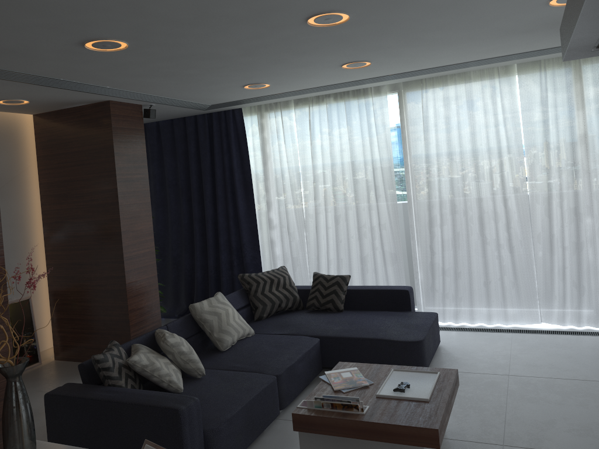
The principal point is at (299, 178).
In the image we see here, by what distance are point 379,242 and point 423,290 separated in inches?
27.1

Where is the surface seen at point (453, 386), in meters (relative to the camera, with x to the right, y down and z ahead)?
(0.91, 1.23, 3.05)

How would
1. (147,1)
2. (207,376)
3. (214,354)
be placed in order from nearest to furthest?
1. (147,1)
2. (207,376)
3. (214,354)

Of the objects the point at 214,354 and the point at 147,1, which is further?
the point at 214,354

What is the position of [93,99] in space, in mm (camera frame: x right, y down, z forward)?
(-1930, -737, 4835)

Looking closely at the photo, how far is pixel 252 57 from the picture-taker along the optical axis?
3.76 meters

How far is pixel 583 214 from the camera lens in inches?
190

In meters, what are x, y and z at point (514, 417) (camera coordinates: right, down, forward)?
(1.37, 1.52, 3.29)

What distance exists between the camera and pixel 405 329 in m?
4.34

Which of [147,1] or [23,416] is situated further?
[23,416]

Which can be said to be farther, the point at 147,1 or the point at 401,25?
the point at 401,25

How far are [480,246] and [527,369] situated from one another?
1.43 metres

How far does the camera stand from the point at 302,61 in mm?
4054

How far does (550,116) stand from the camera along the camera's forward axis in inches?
194

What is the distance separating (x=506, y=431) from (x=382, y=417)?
3.11 ft

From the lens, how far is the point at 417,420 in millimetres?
2656

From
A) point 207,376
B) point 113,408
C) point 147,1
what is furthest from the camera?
point 207,376

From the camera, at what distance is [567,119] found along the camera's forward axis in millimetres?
4848

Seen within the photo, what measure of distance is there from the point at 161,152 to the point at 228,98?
69.4 inches

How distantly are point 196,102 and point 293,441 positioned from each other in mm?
3489

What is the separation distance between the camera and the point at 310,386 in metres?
4.08

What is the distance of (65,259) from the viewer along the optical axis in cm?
523

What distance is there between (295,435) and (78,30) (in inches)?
109
